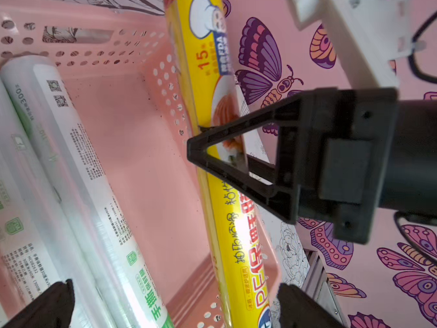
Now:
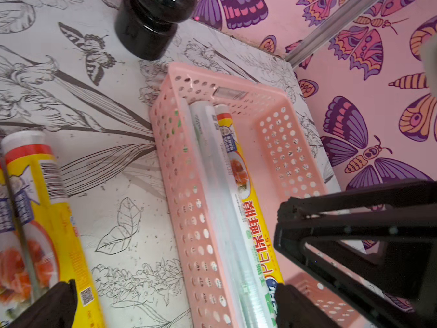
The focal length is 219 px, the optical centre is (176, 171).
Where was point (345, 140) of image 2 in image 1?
[260, 72]
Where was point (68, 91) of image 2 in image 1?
out of view
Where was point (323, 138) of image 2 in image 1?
[239, 73]
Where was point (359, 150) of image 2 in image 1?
[274, 83]
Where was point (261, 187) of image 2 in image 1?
[163, 161]
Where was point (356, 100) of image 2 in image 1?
[269, 21]
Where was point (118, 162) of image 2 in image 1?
out of view
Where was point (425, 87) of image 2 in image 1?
hidden
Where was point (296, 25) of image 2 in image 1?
out of view
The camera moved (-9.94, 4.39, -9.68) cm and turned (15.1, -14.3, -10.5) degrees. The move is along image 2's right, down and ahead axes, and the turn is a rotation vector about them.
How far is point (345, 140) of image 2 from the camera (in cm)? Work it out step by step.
Match in image 1: (260, 72)
Lens distortion: small, but non-square pixels can throw off triangulation
Depth by eye ~ 58.0 cm
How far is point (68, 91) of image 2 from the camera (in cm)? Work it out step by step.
Match in image 1: out of view, so can't triangulate
Depth by eye ~ 27.2 cm
